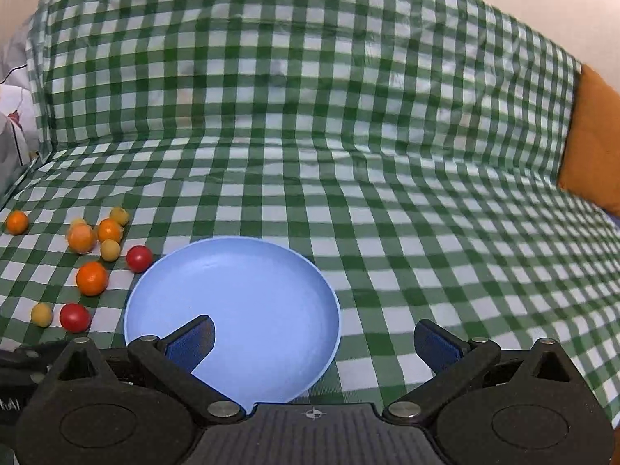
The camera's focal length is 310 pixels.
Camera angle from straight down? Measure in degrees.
approximately 52°
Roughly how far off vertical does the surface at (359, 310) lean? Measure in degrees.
approximately 90°
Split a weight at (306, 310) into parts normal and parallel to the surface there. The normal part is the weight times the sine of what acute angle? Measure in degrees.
approximately 87°
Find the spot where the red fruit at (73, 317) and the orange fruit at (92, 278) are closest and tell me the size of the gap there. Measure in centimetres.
approximately 2.5 cm
